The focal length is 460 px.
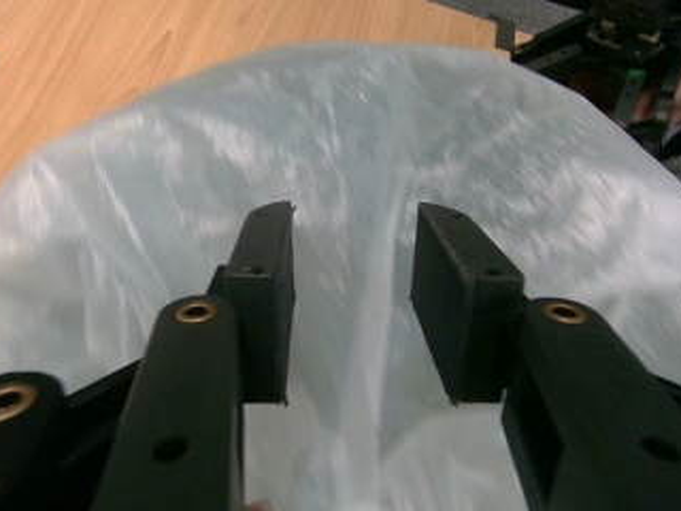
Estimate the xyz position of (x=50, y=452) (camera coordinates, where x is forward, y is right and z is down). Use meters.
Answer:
(0.055, -0.036, 0.024)

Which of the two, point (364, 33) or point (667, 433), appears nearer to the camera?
point (667, 433)

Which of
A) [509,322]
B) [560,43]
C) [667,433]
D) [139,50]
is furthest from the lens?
[139,50]

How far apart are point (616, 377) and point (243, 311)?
57mm

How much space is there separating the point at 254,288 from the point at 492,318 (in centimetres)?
4.2

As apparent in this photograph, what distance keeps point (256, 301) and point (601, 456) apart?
5.4cm

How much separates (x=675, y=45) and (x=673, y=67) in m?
0.013

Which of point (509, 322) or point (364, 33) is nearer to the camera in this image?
point (509, 322)

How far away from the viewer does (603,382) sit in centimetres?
6.2

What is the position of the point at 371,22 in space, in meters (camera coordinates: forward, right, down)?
(0.458, 0.030, -0.232)

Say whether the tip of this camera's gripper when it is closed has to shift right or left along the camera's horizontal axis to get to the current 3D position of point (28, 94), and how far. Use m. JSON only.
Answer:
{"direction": "left", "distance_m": 0.246}

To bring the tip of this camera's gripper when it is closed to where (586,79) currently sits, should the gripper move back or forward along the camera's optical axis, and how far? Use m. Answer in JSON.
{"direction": "forward", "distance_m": 0.214}

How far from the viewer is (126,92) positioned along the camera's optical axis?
370 mm

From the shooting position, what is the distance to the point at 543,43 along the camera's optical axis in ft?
1.083

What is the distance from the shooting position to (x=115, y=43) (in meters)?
0.387

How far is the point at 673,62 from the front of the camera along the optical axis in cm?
28.5

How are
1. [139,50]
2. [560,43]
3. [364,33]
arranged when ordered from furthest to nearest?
[364,33] → [139,50] → [560,43]

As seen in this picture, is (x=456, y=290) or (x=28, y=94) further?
(x=28, y=94)

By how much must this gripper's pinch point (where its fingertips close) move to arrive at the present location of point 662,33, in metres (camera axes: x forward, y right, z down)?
(0.179, 0.196, -0.132)

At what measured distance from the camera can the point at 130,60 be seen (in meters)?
0.383

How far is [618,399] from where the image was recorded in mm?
59

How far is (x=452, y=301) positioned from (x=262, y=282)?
0.036 metres

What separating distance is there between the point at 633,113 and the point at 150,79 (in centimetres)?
35.7

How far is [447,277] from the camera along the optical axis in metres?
0.090

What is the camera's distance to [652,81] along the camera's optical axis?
292mm

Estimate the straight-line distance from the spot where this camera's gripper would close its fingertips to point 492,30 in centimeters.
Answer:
46.8

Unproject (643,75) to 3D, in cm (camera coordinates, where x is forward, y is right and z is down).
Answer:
(28.6, 18.5, -11.0)
